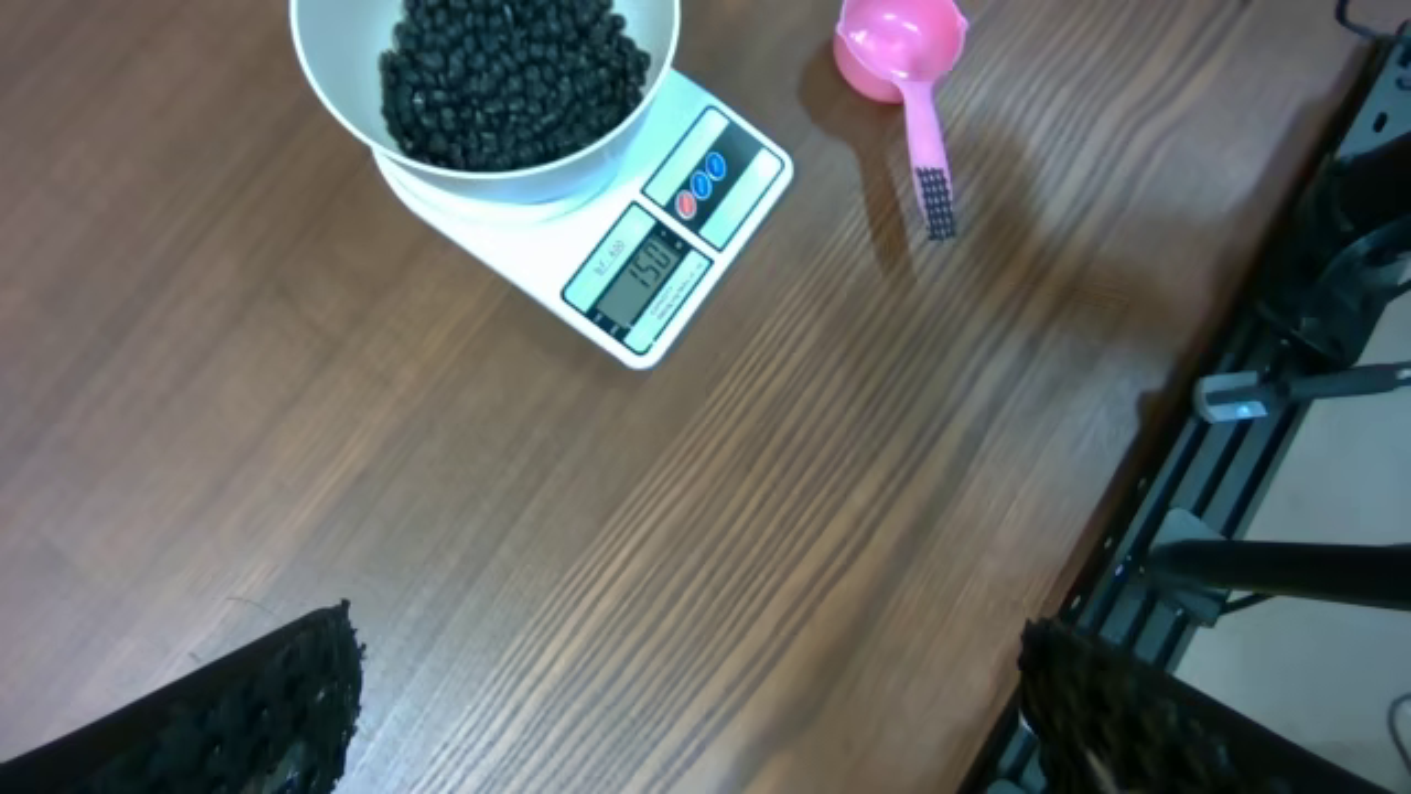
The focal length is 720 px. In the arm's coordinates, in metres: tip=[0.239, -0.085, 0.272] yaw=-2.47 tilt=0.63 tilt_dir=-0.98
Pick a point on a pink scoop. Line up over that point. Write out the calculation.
Pink scoop: at (905, 34)
Where the gripper would land: (672, 554)
Offset right in the image ~ 0.127 m
Offset up in the image ~ 0.294 m
Image right, in the arm's axes = (cos(yaw), sin(yaw)) = (cos(-2.47), sin(-2.47)) = (-0.783, -0.622)
Image up, in the arm's axes = (-sin(yaw), cos(yaw)) = (0.622, -0.783)
Move = offset right * image right + offset up * image up = 0.127 * (-0.783, -0.622) + 0.294 * (0.622, -0.783) = (0.083, -0.309) m
Target = tip + move = (0.239, -0.085) + (0.083, -0.309) = (0.322, -0.394) m
Distance to move = sqrt(0.083**2 + (-0.309)**2) = 0.320 m
Lined up to begin with (within 0.02 m)? 0.320 >= 0.02, so no
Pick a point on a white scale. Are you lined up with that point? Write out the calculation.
White scale: at (625, 261)
Where the gripper would land: (672, 554)
Offset right in the image ~ -0.028 m
Offset up in the image ~ 0.154 m
Image right, in the arm's axes = (cos(yaw), sin(yaw)) = (cos(-2.47), sin(-2.47)) = (-0.783, -0.622)
Image up, in the arm's axes = (-sin(yaw), cos(yaw)) = (0.622, -0.783)
Move = offset right * image right + offset up * image up = -0.028 * (-0.783, -0.622) + 0.154 * (0.622, -0.783) = (0.118, -0.103) m
Target = tip + move = (0.239, -0.085) + (0.118, -0.103) = (0.357, -0.188) m
Distance to move = sqrt(0.118**2 + (-0.103)**2) = 0.157 m
Lined up (within 0.02 m)? 0.157 >= 0.02, so no
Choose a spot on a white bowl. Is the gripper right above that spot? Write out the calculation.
White bowl: at (356, 45)
Where the gripper would land: (672, 554)
Offset right in the image ~ -0.156 m
Offset up in the image ~ 0.240 m
Image right, in the arm's axes = (cos(yaw), sin(yaw)) = (cos(-2.47), sin(-2.47)) = (-0.783, -0.622)
Image up, in the arm's axes = (-sin(yaw), cos(yaw)) = (0.622, -0.783)
Move = offset right * image right + offset up * image up = -0.156 * (-0.783, -0.622) + 0.240 * (0.622, -0.783) = (0.271, -0.091) m
Target = tip + move = (0.239, -0.085) + (0.271, -0.091) = (0.510, -0.176) m
Distance to move = sqrt(0.271**2 + (-0.091)**2) = 0.286 m
Lined up (within 0.02 m)? 0.286 >= 0.02, so no
